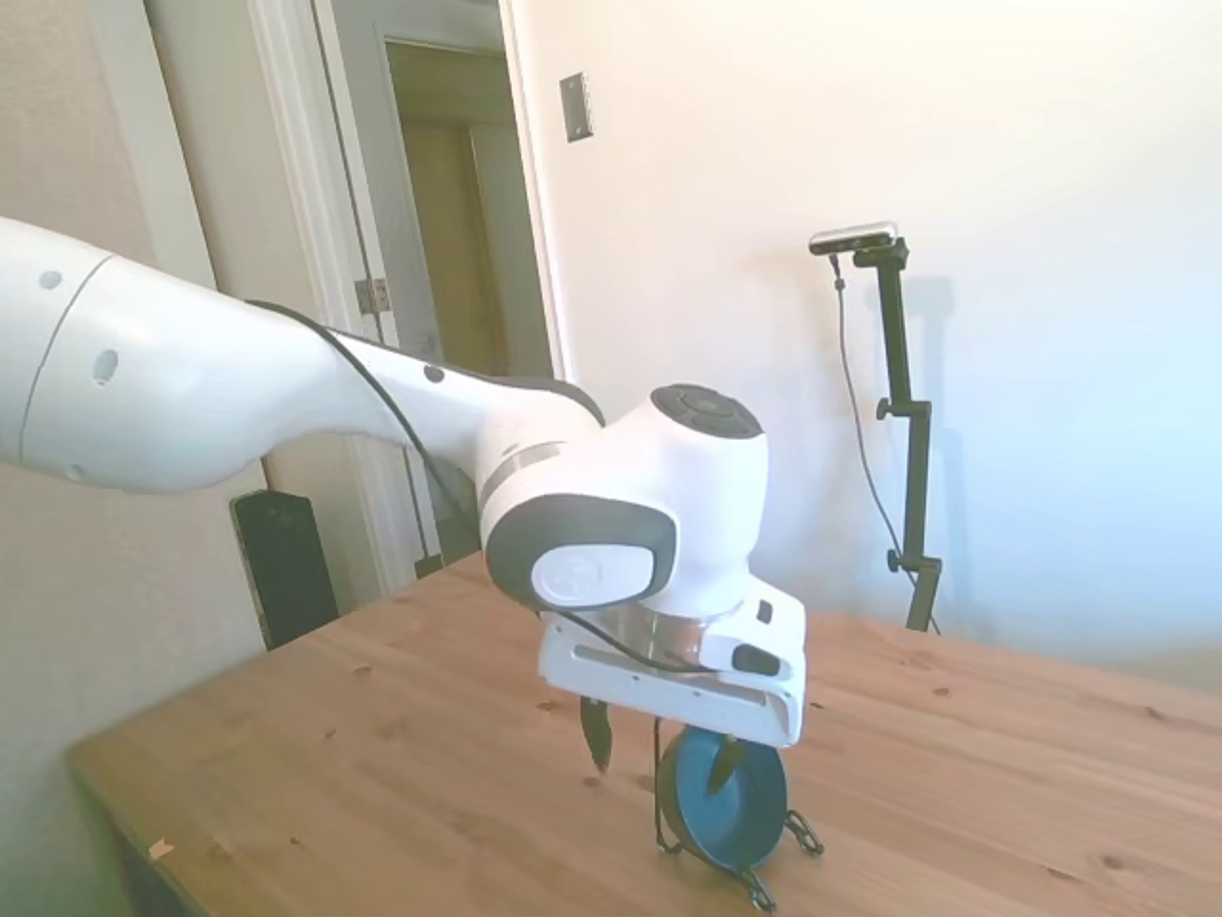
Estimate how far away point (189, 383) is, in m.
0.337
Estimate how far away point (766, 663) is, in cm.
48.4
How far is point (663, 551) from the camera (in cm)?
43.0
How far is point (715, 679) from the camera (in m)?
0.526
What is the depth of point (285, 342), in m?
0.393
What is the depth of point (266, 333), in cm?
38.0
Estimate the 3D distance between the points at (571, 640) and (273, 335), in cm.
29.1
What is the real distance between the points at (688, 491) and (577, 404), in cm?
12.3
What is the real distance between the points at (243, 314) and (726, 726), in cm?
41.0
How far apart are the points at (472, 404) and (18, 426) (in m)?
0.242
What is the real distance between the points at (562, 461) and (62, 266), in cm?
24.9
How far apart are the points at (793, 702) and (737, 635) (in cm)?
6.8
